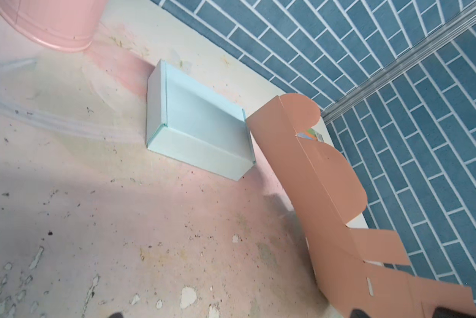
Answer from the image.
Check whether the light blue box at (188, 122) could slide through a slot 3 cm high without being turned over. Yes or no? No
